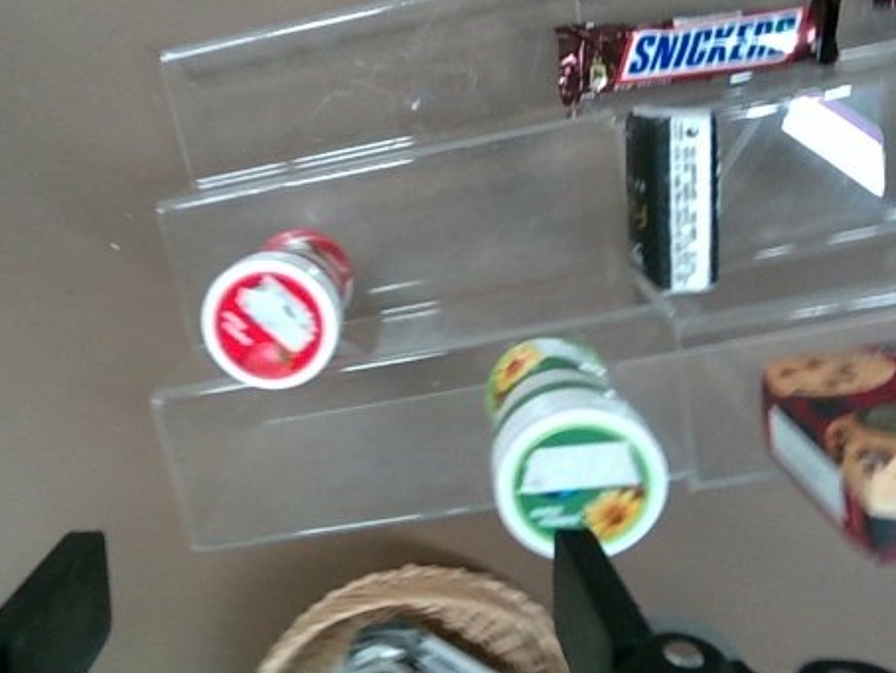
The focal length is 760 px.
With respect to the gripper, is the cookie box at pixel (889, 431) located on the left or on the right?
Right

